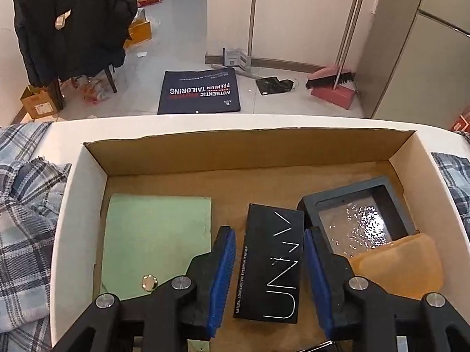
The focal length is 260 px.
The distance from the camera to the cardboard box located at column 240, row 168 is 18.0 centimeters.
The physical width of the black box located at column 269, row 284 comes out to 3.2 centimeters.
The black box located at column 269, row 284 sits 12.8 centimeters from the camera.
